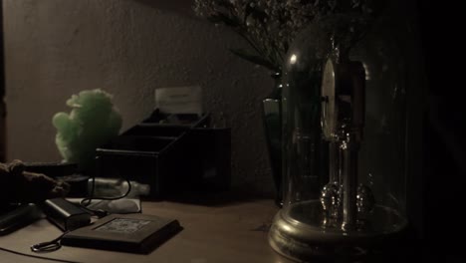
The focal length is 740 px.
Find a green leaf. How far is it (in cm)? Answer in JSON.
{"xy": [254, 59], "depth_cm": 105.3}
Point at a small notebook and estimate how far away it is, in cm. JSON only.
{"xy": [124, 233], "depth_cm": 87.7}
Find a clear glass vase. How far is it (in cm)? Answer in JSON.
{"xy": [274, 133], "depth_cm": 104.9}
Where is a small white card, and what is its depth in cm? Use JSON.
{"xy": [179, 100], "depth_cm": 127.5}
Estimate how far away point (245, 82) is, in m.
1.226
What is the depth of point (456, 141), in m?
0.888
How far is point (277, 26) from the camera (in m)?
1.015
